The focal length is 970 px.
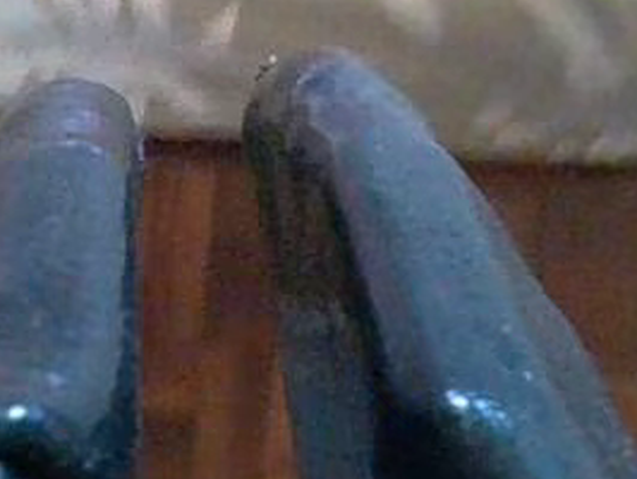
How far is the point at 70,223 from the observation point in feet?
0.211

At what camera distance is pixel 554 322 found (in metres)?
0.071

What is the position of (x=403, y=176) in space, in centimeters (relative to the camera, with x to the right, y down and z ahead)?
(0.6, -0.5, 7.3)

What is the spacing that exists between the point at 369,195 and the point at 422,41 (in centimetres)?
25.3

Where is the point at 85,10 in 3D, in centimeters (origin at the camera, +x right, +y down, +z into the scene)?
(-7.4, -7.2, 29.5)

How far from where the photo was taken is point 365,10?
0.989ft

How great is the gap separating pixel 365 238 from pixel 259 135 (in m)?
0.024

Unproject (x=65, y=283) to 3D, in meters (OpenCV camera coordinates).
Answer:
(-0.017, 0.003, 0.062)

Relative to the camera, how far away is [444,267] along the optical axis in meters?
0.067

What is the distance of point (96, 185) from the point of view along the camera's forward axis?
0.069 m

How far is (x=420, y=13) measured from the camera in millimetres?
307

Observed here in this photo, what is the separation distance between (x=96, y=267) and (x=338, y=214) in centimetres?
1.9

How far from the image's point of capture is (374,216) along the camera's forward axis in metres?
0.070

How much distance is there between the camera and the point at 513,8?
0.309m

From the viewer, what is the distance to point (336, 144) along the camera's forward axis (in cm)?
7.6
